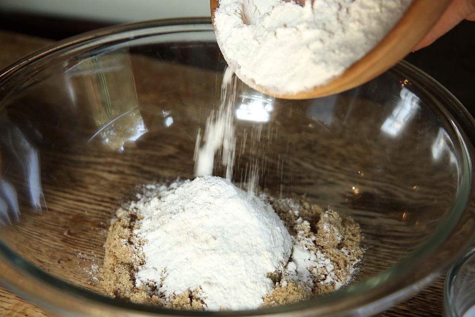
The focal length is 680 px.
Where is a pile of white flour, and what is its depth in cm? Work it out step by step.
Position in the image: (211, 243)
Opposite edges: (130, 207), (283, 264)
Apparent span = sqrt((283 - 130)^2 + (264 - 207)^2) = 163 px
True span: about 9.4 cm
Distance = focal length * true span / apparent span = 680 * 9.4 / 163 = 39.2 cm
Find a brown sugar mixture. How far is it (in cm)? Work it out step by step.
Position in the image: (291, 281)
Opposite edges: (101, 272), (361, 249)
Apparent span = sqrt((361 - 101)^2 + (272 - 249)^2) = 261 px
True span: about 15.2 cm
Distance = focal length * true span / apparent span = 680 * 15.2 / 261 = 39.6 cm
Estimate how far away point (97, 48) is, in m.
0.448
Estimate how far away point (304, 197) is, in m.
0.451
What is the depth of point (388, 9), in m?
0.326
